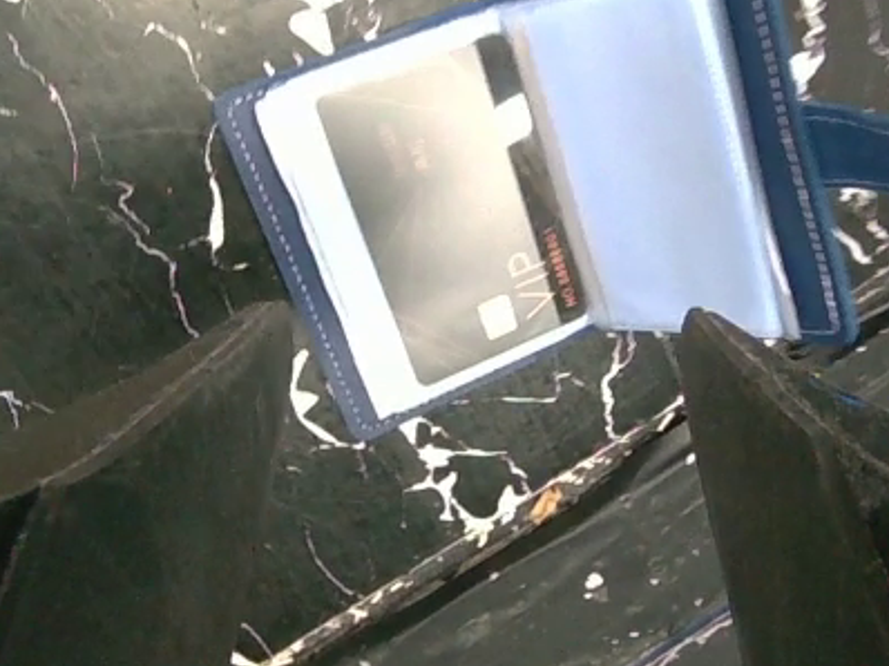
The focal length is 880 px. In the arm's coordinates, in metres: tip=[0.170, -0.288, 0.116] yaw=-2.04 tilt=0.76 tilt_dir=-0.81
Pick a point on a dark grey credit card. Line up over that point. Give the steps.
Dark grey credit card: pixel (438, 159)
Spot straight below the gripper: (381, 234)
Error right in the image ≈ 0.016 m
Error up in the image ≈ 0.020 m
Image right, in the arm's axes = (cos(yaw), sin(yaw)) = (cos(-2.04), sin(-2.04)) = (-0.452, -0.892)
Image up, in the arm's axes = (-sin(yaw), cos(yaw)) = (0.892, -0.452)
Move = error right × image right + error up × image up = 0.016 × (-0.452, -0.892) + 0.020 × (0.892, -0.452) = (0.011, -0.023) m
New position = tip + move = (0.170, -0.288) + (0.011, -0.023) = (0.181, -0.311) m
Distance to move = √(0.011² + (-0.023)²) = 0.025 m
Lined up before moving (within 0.02 m)? 0.025 ≥ 0.02, so no
